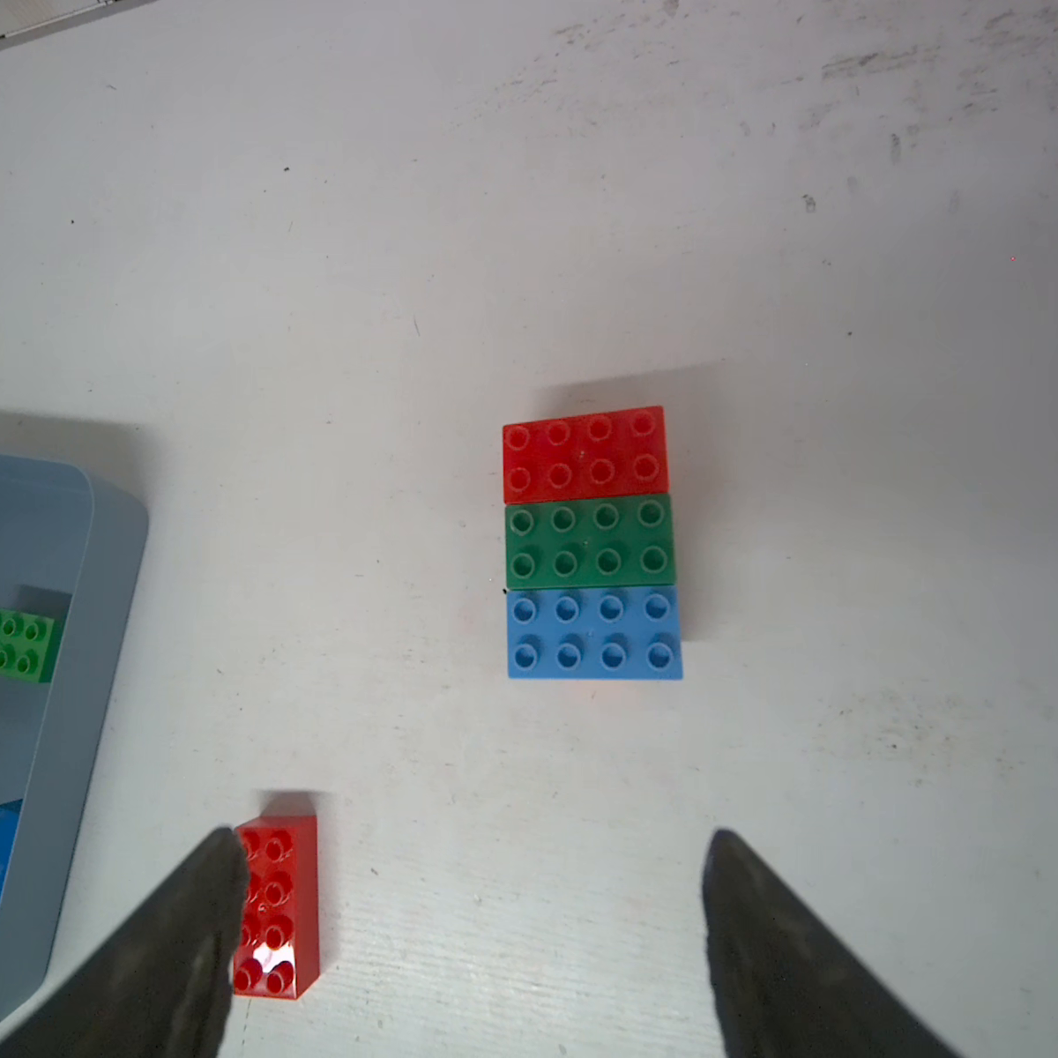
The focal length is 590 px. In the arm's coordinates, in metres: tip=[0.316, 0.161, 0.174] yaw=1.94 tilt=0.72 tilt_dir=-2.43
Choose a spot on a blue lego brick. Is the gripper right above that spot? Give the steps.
Blue lego brick: pixel (582, 633)
Going straight down, the gripper lands at: (571, 736)
Offset right in the image ~ 0.010 m
Offset up in the image ~ 0.039 m
Image right, in the arm's axes = (cos(yaw), sin(yaw)) = (cos(1.94), sin(1.94)) = (-0.361, 0.933)
Image up, in the arm's axes = (-sin(yaw), cos(yaw)) = (-0.933, -0.361)
Move = offset right * image right + offset up * image up = 0.010 * (-0.361, 0.933) + 0.039 * (-0.933, -0.361) = (-0.040, -0.005) m
Target = tip + move = (0.316, 0.161) + (-0.040, -0.005) = (0.276, 0.156) m
Distance to move = sqrt((-0.040)**2 + (-0.005)**2) = 0.040 m
Lined up (within 0.02 m)? 0.040 >= 0.02, so no
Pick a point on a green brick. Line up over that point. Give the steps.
Green brick: pixel (588, 541)
Going straight down, the gripper lands at: (571, 736)
Offset right in the image ~ 0.013 m
Offset up in the image ~ 0.071 m
Image right, in the arm's axes = (cos(yaw), sin(yaw)) = (cos(1.94), sin(1.94)) = (-0.361, 0.933)
Image up, in the arm's axes = (-sin(yaw), cos(yaw)) = (-0.933, -0.361)
Move = offset right * image right + offset up * image up = 0.013 * (-0.361, 0.933) + 0.071 * (-0.933, -0.361) = (-0.071, -0.014) m
Target = tip + move = (0.316, 0.161) + (-0.071, -0.014) = (0.245, 0.147) m
Distance to move = sqrt((-0.071)**2 + (-0.014)**2) = 0.072 m
Lined up to begin with (within 0.02 m)? 0.072 >= 0.02, so no
